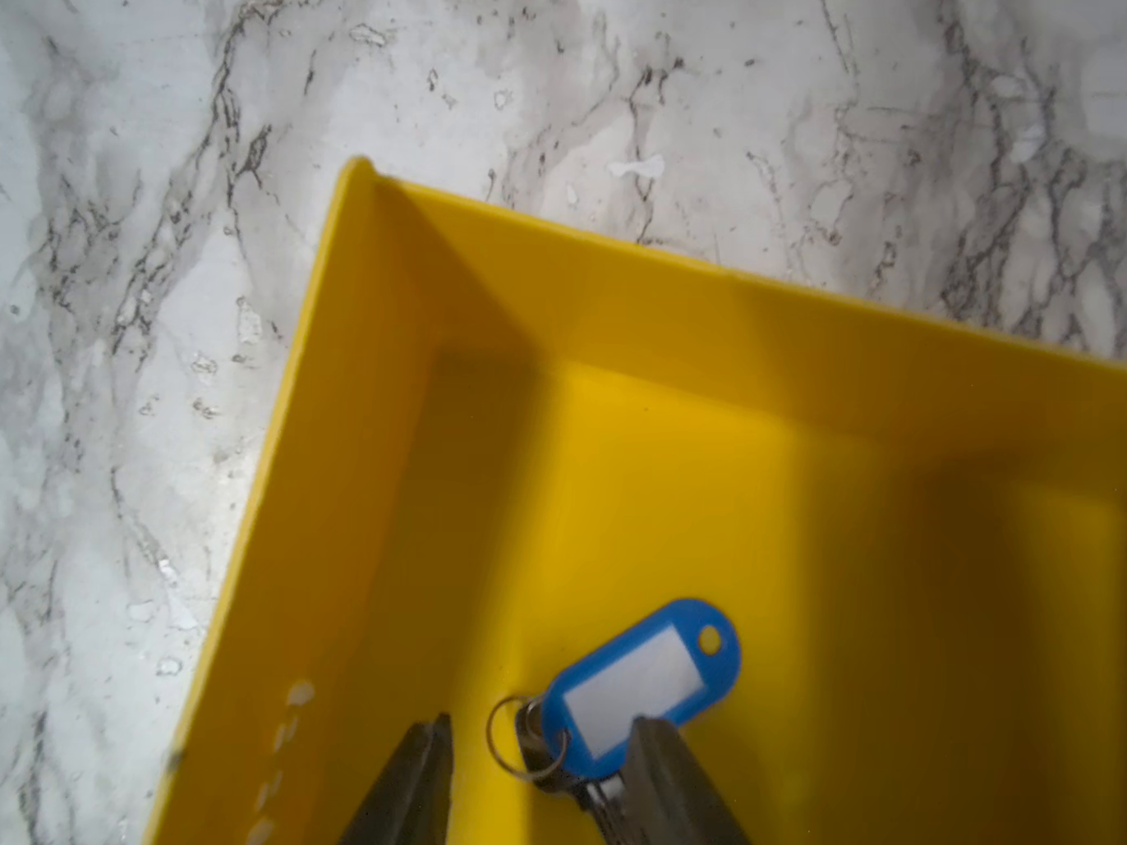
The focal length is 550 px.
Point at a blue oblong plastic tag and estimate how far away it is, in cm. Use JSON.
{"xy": [649, 675], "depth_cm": 12.6}
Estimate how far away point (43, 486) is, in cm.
13.7
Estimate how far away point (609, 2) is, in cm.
16.1
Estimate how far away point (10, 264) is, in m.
0.145
